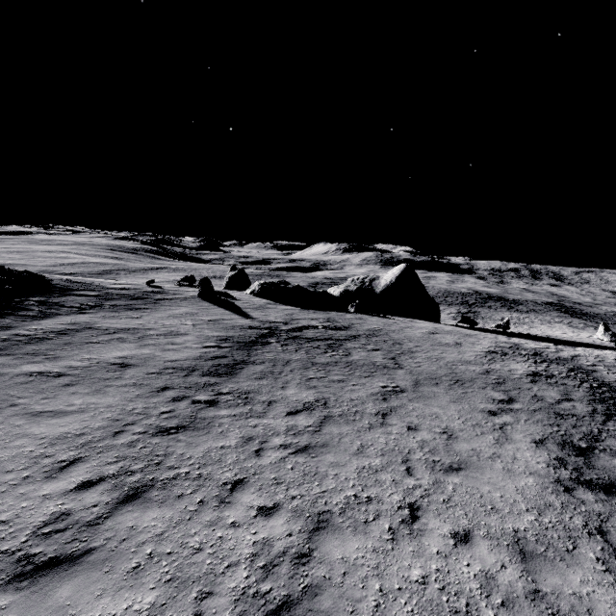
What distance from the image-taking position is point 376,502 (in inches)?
281

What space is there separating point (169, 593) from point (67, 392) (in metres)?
8.68

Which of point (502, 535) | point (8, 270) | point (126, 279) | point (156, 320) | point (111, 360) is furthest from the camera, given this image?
point (126, 279)

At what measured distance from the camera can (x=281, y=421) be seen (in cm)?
1020

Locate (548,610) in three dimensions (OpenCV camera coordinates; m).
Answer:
(4.03, 5.08, 5.16)

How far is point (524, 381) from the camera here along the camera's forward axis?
15.5 metres

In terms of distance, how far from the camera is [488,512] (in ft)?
23.4

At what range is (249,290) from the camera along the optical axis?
33.9 meters

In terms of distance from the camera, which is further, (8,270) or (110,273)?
(110,273)

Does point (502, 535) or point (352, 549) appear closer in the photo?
point (352, 549)

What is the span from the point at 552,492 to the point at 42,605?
1086 centimetres

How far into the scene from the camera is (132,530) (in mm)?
5965

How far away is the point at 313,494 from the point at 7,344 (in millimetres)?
15893

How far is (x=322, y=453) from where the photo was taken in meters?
8.73

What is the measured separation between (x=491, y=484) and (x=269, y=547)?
596 centimetres

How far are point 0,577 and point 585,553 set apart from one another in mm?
10728

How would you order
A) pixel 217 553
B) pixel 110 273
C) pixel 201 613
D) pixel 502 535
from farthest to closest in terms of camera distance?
pixel 110 273
pixel 502 535
pixel 217 553
pixel 201 613

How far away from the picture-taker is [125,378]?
39.9 feet

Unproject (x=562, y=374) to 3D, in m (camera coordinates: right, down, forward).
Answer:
(14.06, 3.70, 17.02)

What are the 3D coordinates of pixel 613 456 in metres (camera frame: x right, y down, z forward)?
(9.70, 4.72, 9.77)

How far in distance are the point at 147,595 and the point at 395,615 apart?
395 centimetres

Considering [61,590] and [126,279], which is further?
[126,279]

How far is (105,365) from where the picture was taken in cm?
1314
